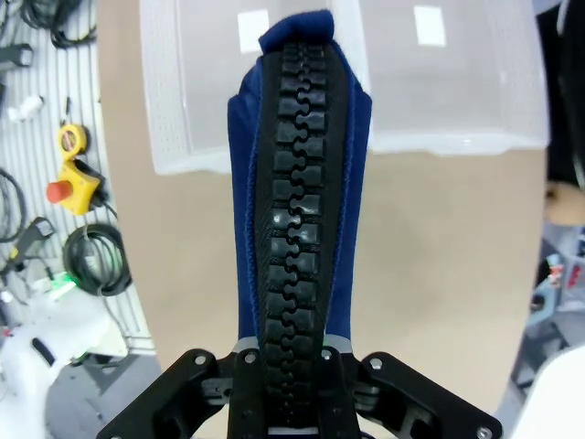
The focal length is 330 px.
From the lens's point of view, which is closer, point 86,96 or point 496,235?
point 496,235

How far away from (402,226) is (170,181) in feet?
0.97

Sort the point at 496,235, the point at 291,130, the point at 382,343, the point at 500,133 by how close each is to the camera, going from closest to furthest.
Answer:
the point at 291,130, the point at 500,133, the point at 496,235, the point at 382,343

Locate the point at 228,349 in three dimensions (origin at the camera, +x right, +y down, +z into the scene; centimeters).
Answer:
(-9.5, 18.3, 46.5)

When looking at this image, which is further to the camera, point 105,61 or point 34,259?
point 34,259

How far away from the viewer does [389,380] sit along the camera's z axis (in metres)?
0.09

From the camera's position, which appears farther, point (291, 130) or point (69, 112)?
point (69, 112)

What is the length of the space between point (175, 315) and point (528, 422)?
755 mm

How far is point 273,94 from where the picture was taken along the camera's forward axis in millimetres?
78

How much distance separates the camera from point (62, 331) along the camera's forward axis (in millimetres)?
481

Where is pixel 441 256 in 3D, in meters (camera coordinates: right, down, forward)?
(0.193, 0.039, 0.403)

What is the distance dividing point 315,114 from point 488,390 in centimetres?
60.8

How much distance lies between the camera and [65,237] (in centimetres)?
57.8

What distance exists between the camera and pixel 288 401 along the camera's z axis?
83 millimetres

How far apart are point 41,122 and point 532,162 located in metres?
0.86

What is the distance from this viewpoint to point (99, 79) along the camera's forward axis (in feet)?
1.19

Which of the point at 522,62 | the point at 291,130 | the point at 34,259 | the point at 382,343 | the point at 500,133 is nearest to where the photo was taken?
the point at 291,130

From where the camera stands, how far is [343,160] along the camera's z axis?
8.1 centimetres

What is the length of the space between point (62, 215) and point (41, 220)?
5.5 cm

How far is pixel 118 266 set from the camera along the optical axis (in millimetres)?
570

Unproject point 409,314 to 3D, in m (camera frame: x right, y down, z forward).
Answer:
(0.162, 0.121, 0.430)

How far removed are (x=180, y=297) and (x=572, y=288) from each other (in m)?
1.82

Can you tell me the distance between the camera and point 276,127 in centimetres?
7.6
